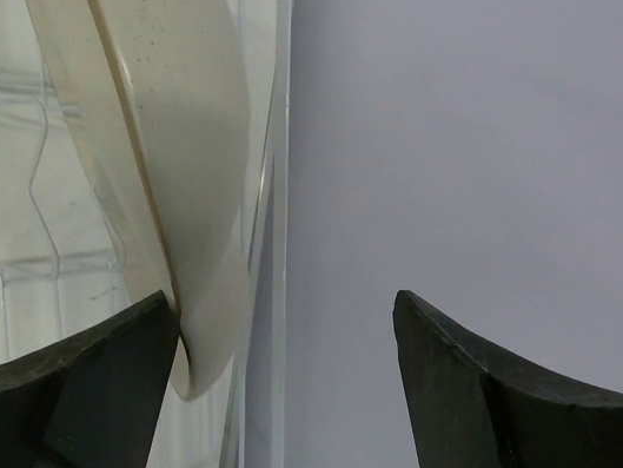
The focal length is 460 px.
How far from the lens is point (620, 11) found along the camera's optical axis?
256 millimetres

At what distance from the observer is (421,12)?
0.34 m

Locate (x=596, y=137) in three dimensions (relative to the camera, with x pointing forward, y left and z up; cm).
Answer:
(26.1, -16.0, 5.4)

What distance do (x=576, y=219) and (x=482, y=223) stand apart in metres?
0.06

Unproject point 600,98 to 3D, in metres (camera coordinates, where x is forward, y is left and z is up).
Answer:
(0.260, -0.161, 0.076)

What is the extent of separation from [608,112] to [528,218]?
0.07 m

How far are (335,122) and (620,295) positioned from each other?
24.2 centimetres

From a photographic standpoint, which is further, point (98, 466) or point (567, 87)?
point (567, 87)

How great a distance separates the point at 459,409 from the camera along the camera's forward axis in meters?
0.08

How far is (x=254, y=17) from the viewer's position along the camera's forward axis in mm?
363

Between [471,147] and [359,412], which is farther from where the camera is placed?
[359,412]

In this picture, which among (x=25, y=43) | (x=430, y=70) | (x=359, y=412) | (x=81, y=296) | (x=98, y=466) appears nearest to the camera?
(x=98, y=466)

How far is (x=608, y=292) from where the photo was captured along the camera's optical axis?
9.97 inches

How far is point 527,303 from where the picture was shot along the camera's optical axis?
282mm

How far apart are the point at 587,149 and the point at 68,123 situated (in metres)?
0.29

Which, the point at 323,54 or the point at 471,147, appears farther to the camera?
the point at 323,54

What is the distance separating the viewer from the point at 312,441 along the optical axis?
397mm

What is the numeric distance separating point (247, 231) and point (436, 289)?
0.548 feet

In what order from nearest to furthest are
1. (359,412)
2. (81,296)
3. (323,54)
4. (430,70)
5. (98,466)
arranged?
(98,466), (81,296), (430,70), (359,412), (323,54)

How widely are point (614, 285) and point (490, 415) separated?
0.23m

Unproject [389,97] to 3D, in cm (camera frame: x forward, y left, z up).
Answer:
(35.8, -6.0, 10.5)

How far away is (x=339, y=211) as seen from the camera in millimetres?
387

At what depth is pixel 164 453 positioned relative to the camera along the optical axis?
36.2cm
